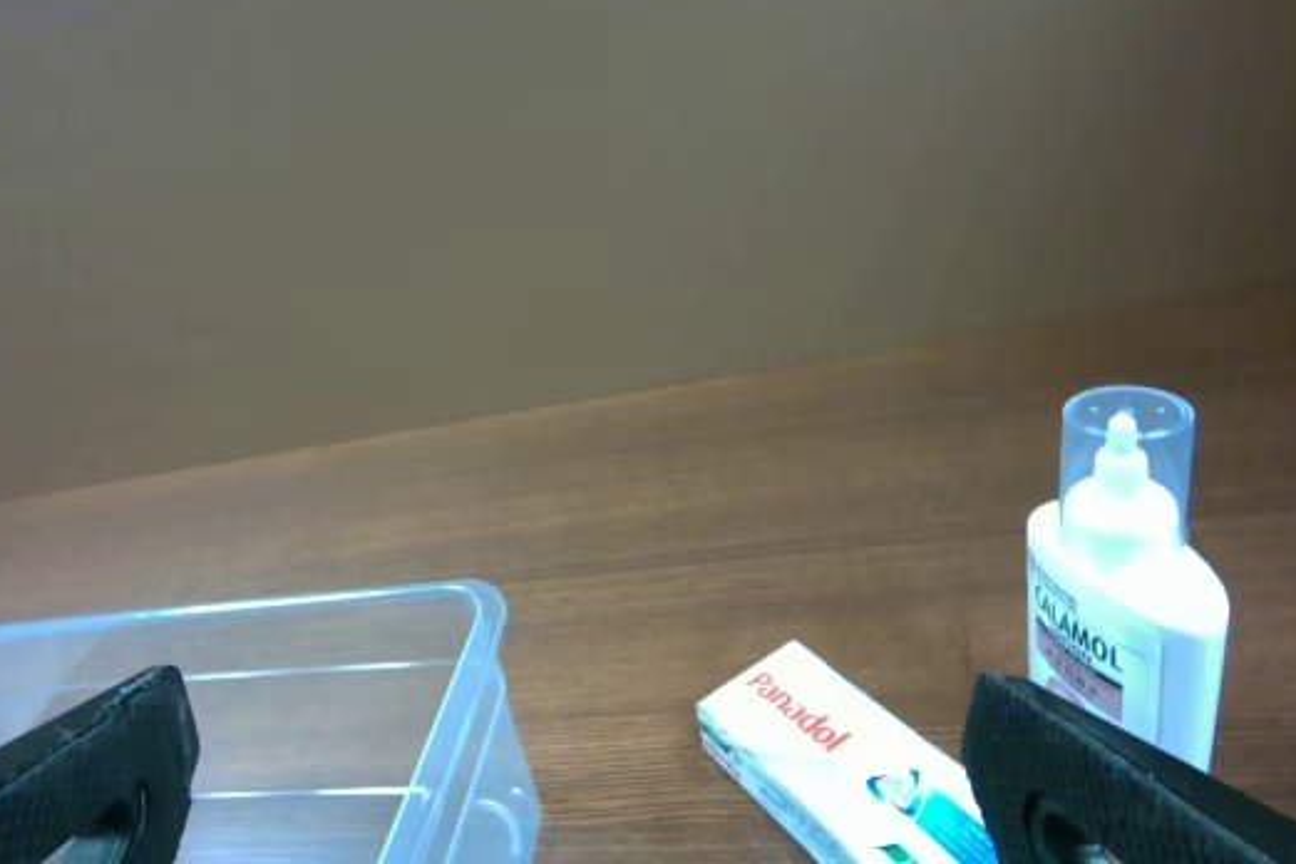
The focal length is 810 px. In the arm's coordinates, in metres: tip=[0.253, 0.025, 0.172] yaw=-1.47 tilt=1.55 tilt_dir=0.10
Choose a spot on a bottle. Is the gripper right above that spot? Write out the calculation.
Bottle: pixel (1130, 607)
Going straight down, the gripper lands: below the picture
Error right in the picture ≈ 0.122 m
Error up in the picture ≈ 0.099 m
Picture right, in the arm's axes = (cos(yaw), sin(yaw)) = (cos(-1.47), sin(-1.47)) = (0.101, -0.995)
Picture up, in the arm's axes = (-sin(yaw), cos(yaw)) = (0.995, 0.101)
Move = error right × picture right + error up × picture up = 0.122 × (0.101, -0.995) + 0.099 × (0.995, 0.101) = (0.111, -0.111) m
New position = tip + move = (0.253, 0.025) + (0.111, -0.111) = (0.364, -0.086) m
Length of the move = √(0.111² + (-0.111)²) = 0.157 m
Lined up (within 0.02 m)? 0.157 ≥ 0.02, so no
